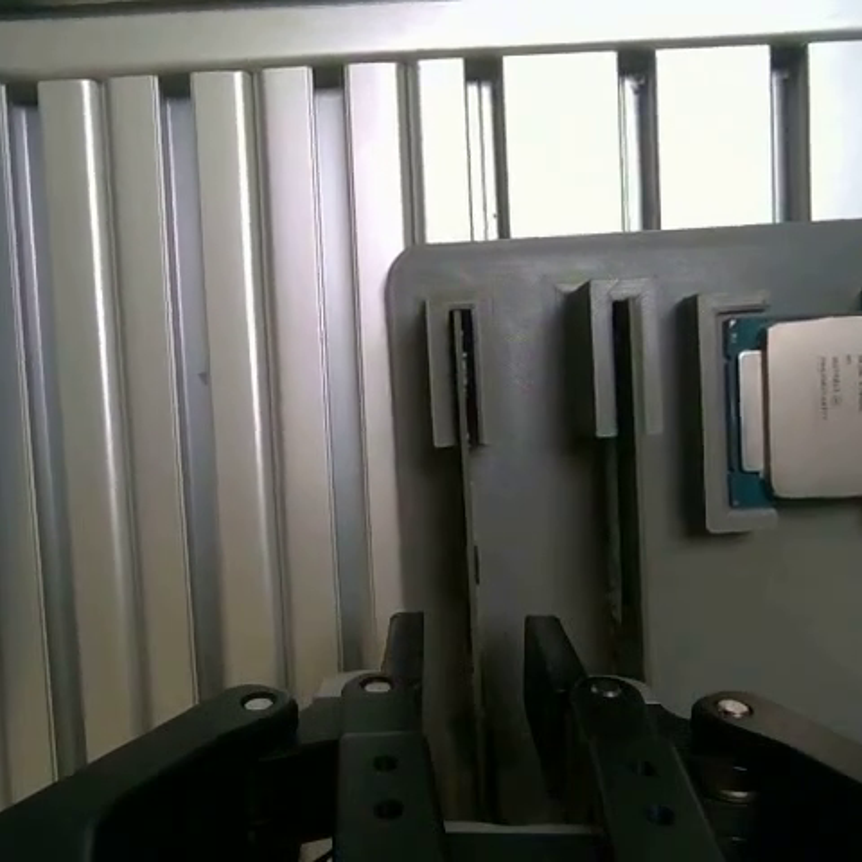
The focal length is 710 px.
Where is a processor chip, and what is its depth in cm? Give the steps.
Pixel: (844, 378)
Edge pixels: (844, 316), (850, 496)
Apparent size = √((850 − 844)² + (496 − 316)²) = 180 px
Physical size ≈ 4.2 cm
Distance from the camera = focal length × physical size ÷ apparent size = 710 × 4.2 ÷ 180 = 16.6 cm
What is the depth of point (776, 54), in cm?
18.7
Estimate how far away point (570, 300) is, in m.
0.178
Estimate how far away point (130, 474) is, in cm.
19.2
